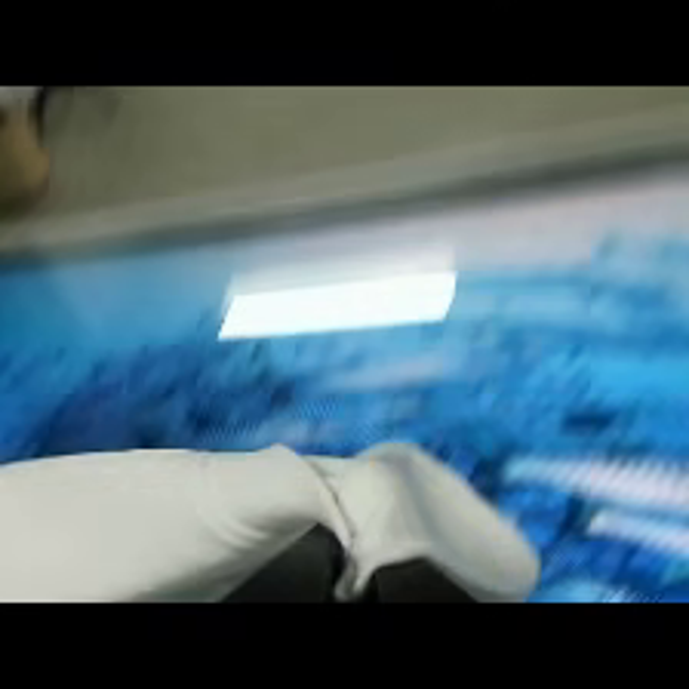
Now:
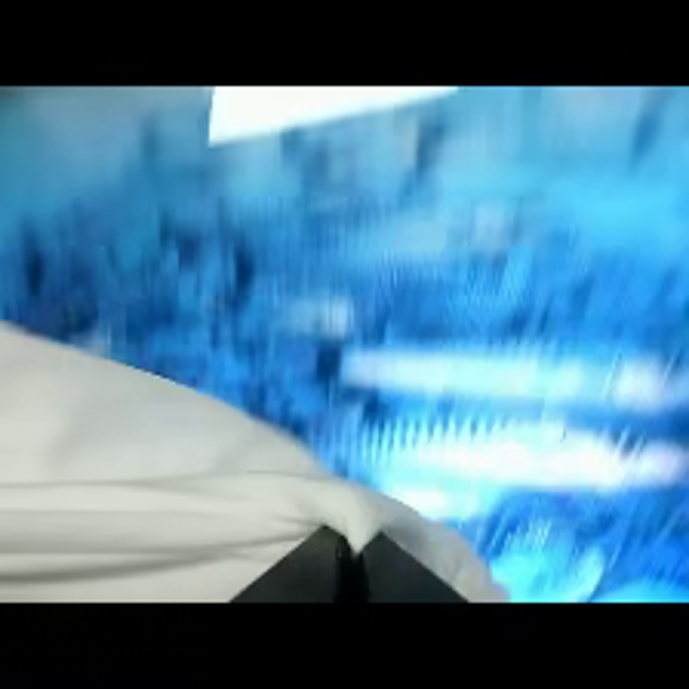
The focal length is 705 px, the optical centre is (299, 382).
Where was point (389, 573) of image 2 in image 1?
on the gripper
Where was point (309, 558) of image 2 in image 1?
on the gripper
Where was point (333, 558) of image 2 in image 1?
on the gripper
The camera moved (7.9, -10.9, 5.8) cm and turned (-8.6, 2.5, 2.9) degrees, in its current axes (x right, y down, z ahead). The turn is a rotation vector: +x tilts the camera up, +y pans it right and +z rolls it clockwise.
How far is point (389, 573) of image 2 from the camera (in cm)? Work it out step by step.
In image 1: it moves with the camera, so can't triangulate
Depth ~ 12.8 cm
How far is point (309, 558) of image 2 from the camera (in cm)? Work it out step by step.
In image 1: it moves with the camera, so can't triangulate
Depth ~ 13.5 cm
